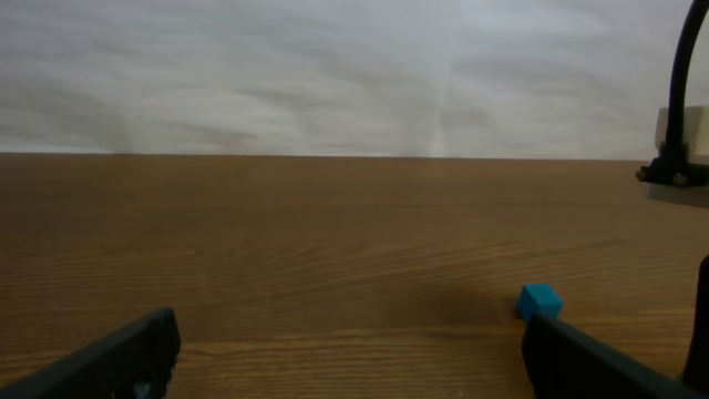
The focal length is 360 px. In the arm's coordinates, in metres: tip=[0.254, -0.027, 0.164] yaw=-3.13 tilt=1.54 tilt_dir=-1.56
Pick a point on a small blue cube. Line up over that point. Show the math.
Small blue cube: at (540, 300)
Spot straight below the gripper: below the image
Gap right in the image ≈ 0.175 m
Gap up in the image ≈ 0.184 m
Image right, in the arm's axes = (cos(yaw), sin(yaw)) = (cos(-3.13), sin(-3.13)) = (-1.000, -0.012)
Image up, in the arm's axes = (-sin(yaw), cos(yaw)) = (0.012, -1.000)
Move = gap right · image right + gap up · image up = 0.175 · (-1.000, -0.012) + 0.184 · (0.012, -1.000) = (-0.173, -0.186) m
New position = tip + move = (0.254, -0.027) + (-0.173, -0.186) = (0.081, -0.213) m
Length of the move = √((-0.173)² + (-0.186)²) = 0.254 m
Lined up to begin with (within 0.02 m)? 0.254 ≥ 0.02, so no
